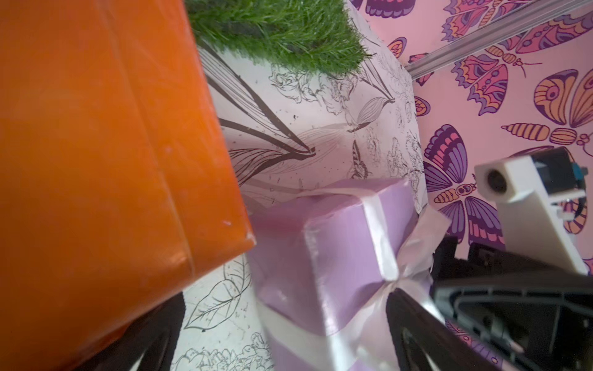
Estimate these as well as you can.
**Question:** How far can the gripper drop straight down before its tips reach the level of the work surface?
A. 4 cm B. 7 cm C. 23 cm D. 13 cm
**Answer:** B.

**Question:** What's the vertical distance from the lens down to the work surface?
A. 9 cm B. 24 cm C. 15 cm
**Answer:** C.

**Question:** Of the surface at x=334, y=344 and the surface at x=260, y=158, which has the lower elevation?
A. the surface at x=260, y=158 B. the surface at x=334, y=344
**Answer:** A.

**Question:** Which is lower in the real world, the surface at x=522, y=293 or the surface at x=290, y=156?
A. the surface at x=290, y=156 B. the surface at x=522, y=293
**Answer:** A.

